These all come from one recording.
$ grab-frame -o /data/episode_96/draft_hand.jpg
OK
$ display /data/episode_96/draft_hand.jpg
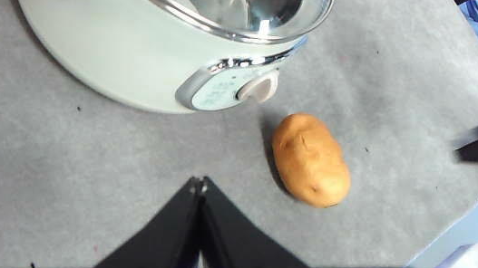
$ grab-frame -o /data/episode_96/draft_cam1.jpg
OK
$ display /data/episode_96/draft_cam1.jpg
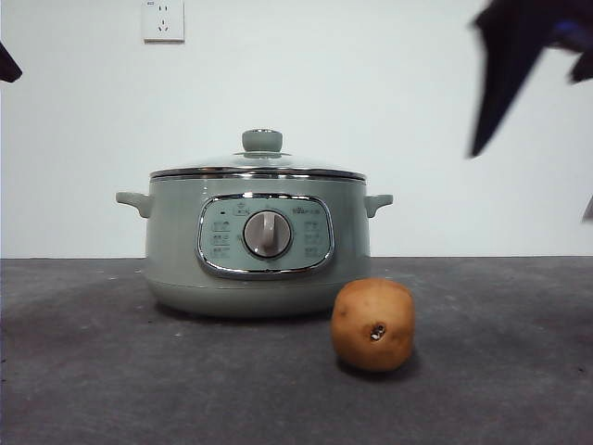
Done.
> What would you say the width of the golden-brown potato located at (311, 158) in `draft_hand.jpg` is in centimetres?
6.6cm
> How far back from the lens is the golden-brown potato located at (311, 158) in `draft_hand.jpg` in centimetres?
38.3cm
